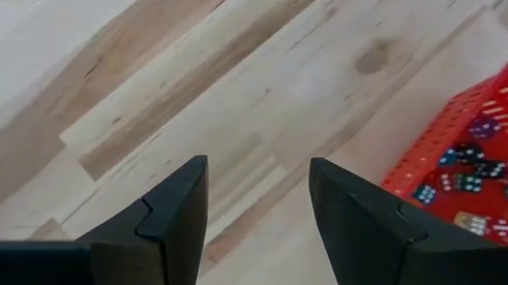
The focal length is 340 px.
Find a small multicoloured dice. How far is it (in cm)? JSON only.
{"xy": [485, 126], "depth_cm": 24.5}
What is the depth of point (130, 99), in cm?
25.4
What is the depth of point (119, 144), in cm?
25.1
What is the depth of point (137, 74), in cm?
25.5
